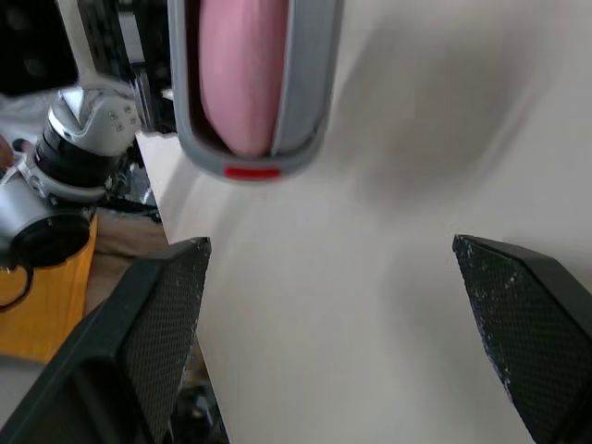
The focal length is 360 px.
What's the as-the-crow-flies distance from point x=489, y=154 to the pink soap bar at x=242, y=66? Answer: 8.7 centimetres
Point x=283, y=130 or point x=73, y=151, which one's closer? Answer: Point x=283, y=130
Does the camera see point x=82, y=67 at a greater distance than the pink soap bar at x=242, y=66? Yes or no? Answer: Yes
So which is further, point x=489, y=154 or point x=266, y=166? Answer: Point x=489, y=154
